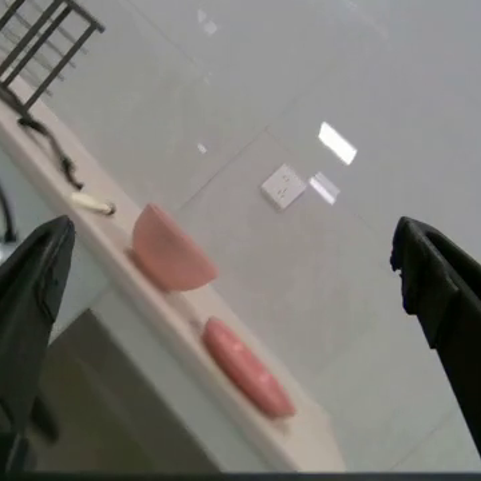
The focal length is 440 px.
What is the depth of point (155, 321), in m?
0.492
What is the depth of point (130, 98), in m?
1.248
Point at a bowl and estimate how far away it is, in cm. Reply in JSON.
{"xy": [171, 259], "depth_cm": 55.7}
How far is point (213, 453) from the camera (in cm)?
46.9
